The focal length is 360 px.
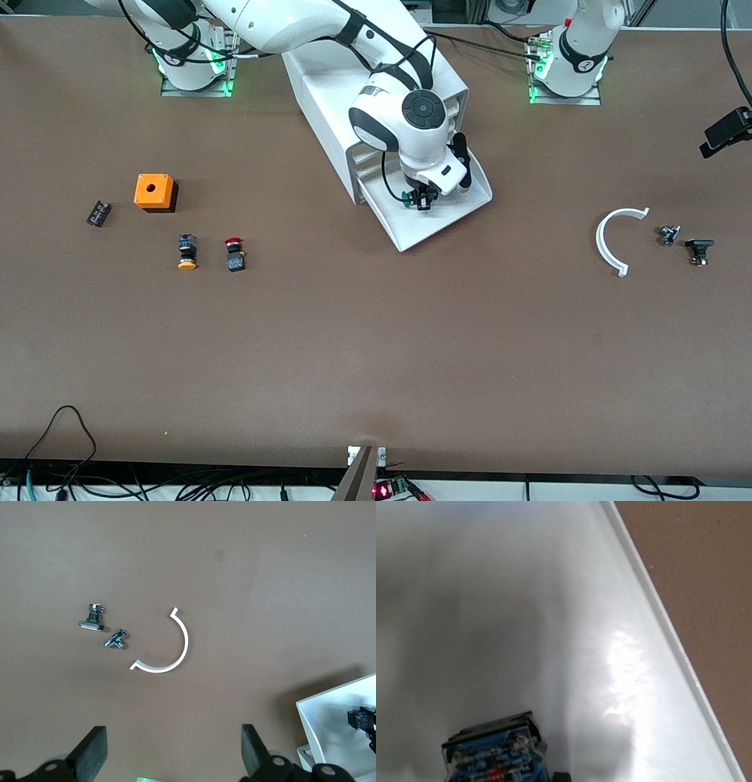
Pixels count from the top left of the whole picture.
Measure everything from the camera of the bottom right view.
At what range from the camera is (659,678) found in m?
0.186

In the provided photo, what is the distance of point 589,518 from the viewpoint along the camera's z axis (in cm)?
18.0

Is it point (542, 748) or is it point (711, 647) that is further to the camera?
point (711, 647)

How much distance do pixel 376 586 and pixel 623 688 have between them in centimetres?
12.9

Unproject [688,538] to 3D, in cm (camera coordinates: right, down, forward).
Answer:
(7.7, -6.4, 23.5)

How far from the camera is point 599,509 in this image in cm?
18.1

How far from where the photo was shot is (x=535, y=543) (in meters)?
0.174

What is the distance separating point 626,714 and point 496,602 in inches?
3.33

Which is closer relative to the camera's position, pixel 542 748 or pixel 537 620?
pixel 542 748

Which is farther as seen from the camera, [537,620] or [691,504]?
[691,504]

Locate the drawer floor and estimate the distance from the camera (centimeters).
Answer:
[424,624], 17.0 centimeters

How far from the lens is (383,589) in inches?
6.58

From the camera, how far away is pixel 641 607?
0.186m

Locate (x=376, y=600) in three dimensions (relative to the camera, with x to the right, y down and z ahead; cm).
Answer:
(-8.9, -2.0, 16.7)

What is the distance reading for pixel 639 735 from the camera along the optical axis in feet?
0.599

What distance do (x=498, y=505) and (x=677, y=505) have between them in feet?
0.396

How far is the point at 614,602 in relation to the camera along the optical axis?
18.2cm

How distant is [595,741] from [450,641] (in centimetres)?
8.7
